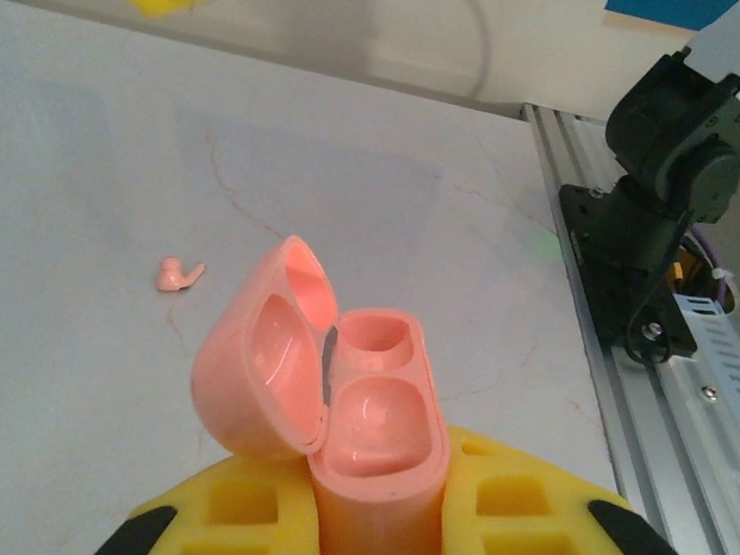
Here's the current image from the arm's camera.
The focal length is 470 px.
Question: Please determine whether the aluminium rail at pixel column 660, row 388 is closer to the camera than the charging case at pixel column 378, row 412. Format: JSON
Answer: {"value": false}

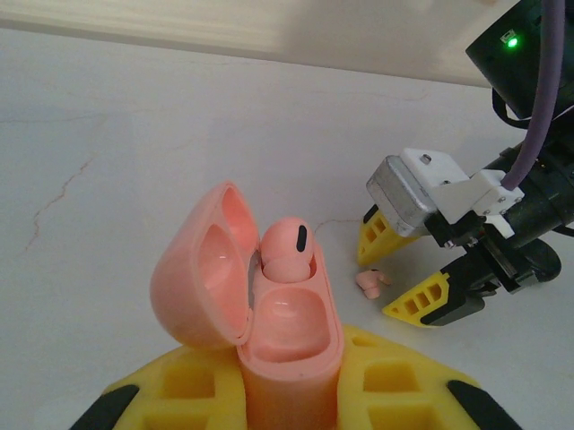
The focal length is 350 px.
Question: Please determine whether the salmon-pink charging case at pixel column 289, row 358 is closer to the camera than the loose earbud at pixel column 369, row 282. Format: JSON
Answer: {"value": true}

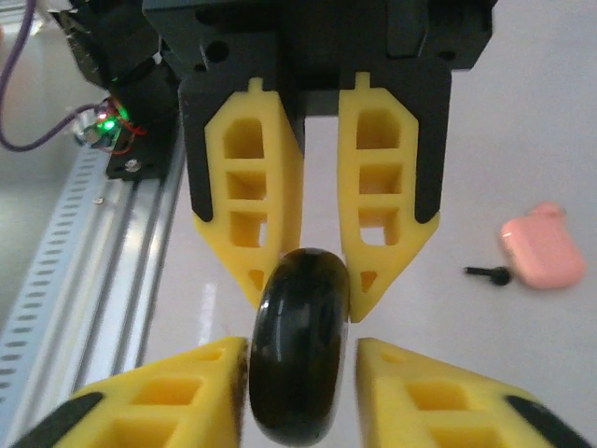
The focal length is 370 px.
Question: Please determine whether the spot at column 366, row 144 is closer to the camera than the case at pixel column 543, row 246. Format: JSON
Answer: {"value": true}

